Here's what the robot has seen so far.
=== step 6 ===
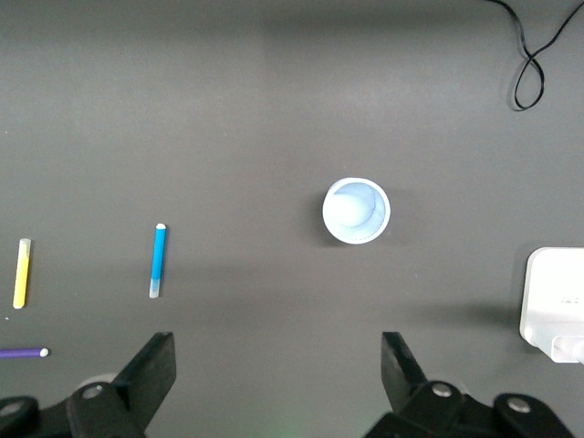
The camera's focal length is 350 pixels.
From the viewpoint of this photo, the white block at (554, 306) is 564 millimeters away.
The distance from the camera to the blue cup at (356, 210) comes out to 552 millimeters.
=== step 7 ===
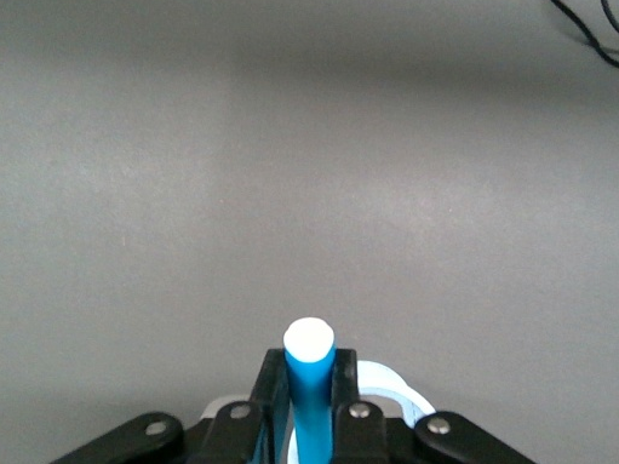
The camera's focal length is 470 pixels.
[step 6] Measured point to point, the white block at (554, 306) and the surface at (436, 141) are 328 millimeters apart.
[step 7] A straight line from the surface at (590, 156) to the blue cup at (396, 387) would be 245 millimeters long.
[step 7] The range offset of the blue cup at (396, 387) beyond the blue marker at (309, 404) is 159 millimeters.
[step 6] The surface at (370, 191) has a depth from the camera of 526 millimeters.
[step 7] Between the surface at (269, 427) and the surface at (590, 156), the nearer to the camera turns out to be the surface at (269, 427).
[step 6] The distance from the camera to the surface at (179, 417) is 656 millimeters.
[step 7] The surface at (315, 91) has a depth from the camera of 387 millimeters.
